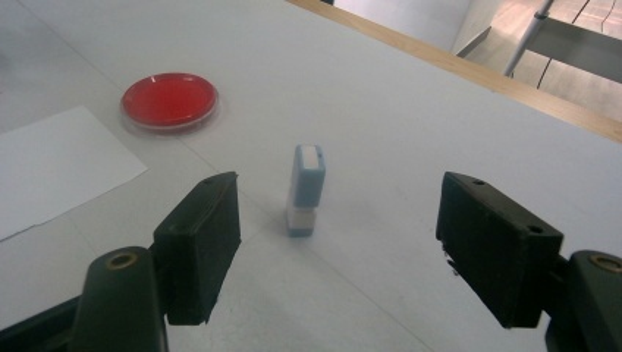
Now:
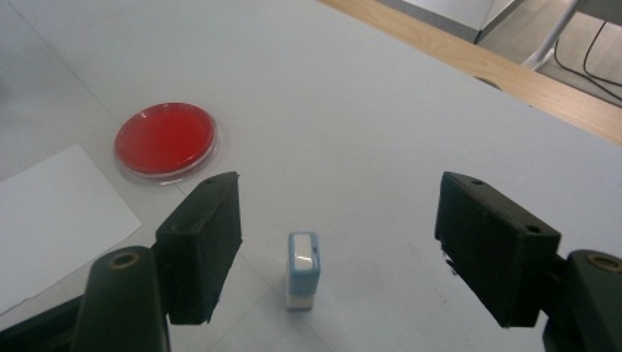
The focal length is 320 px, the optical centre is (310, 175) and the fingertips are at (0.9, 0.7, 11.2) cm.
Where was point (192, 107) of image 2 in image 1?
[196, 77]
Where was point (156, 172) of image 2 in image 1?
[161, 126]
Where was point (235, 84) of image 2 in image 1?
[233, 64]
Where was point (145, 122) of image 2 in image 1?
[151, 85]
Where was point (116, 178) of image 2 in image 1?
[121, 132]
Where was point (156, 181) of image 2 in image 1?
[161, 134]
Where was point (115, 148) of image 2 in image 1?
[121, 105]
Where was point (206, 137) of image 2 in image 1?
[208, 101]
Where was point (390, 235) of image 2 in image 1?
[380, 181]
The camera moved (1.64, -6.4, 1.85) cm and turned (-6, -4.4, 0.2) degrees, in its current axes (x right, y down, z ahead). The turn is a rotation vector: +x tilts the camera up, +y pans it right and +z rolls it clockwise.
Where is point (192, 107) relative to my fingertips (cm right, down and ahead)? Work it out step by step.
Same point in image 1: (196, 77)
Lens distortion: small
Without the rotation = (196, 77) rotated by (6, 4.4, -0.2) degrees = (219, 42)
Shift in y = 42 - 107 = -65 px
Pixels from centre = 42 - 175 = -133 px
Depth = (focal length * move down - pixels from centre * move ahead) / shift = (320 * (-6.4) - (-133) * 1.85) / (-65) = (-2048 - (-246.05)) / (-65) = -1801.95 / (-65) = 27.7 cm
Right of the camera = (x - centre x) * depth / focal length = (192 - 310) * 27.7 / 320 = -10.2 cm
Down from the camera = (y - centre y) * depth / focal length = (107 - 175) * 27.7 / 320 = -5.9 cm
From the fingertips = (right, down, depth) - fingertips = (-10.2, -5.9, 27.7) - (0.9, 0.7, 11.2) = (-11.1, -6.6, 16.5) cm
Would the fingertips close on that exact spot? no
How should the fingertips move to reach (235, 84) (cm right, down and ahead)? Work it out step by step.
Same point in image 1: (233, 64)
Lens distortion: small
Without the rotation = (233, 64) rotated by (6, 4.4, -0.2) degrees = (255, 27)
Shift in y = 27 - 84 = -57 px
Pixels from centre = 27 - 175 = -148 px
Depth = (focal length * move down - pixels from centre * move ahead) / shift = (320 * (-6.4) - (-148) * 1.85) / (-57) = (-2048 - (-273.8)) / (-57) = -1774.2 / (-57) = 31.1 cm
Right of the camera = (x - centre x) * depth / focal length = (235 - 310) * 31.1 / 320 = -7.3 cm
Down from the camera = (y - centre y) * depth / focal length = (84 - 175) * 31.1 / 320 = -8.8 cm
From the fingertips = (right, down, depth) - fingertips = (-7.3, -8.8, 31.1) - (0.9, 0.7, 11.2) = (-8.2, -9.5, 19.9) cm
Would the fingertips close on that exact spot? no
